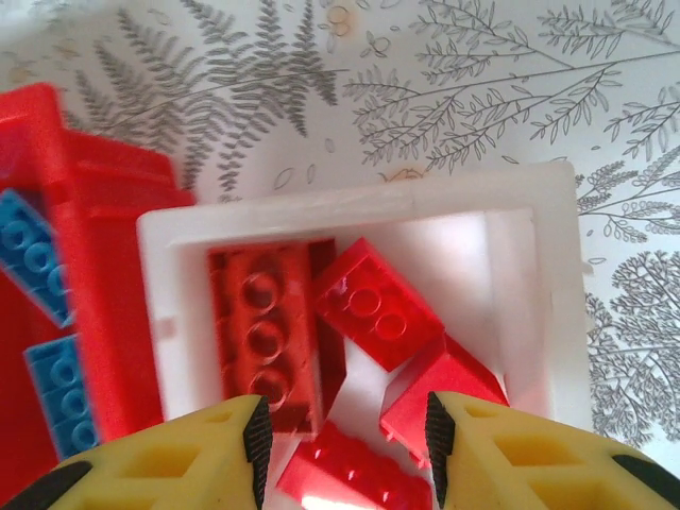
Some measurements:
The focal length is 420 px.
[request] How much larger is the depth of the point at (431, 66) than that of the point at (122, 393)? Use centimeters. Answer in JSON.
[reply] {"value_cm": 4.7}
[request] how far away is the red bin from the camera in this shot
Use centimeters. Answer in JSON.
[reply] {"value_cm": 13.9}
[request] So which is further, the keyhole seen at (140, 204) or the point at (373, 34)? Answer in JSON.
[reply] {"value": null}
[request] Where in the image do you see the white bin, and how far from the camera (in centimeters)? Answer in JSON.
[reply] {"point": [372, 196], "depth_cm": 11.0}
